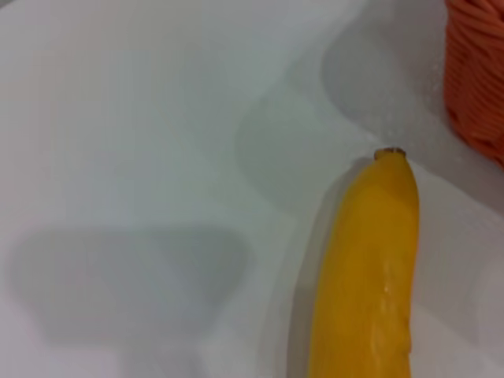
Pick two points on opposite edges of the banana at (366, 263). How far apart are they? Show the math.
Physical size ≈ 3.6 cm
Endpoints: (323, 261), (414, 267)
Apparent size = √((414 - 323)² + (267 - 261)²) = 91 px
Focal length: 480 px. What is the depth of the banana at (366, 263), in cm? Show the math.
Distance = focal length · physical size / apparent size = 480 · 3.6 / 91 = 19.0 cm
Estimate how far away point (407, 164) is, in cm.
22.4
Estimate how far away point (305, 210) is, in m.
0.23
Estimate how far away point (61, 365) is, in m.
0.20
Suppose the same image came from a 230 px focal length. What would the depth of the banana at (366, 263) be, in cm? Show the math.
Distance = focal length · physical size / apparent size = 230 · 3.6 / 91 = 9.1 cm
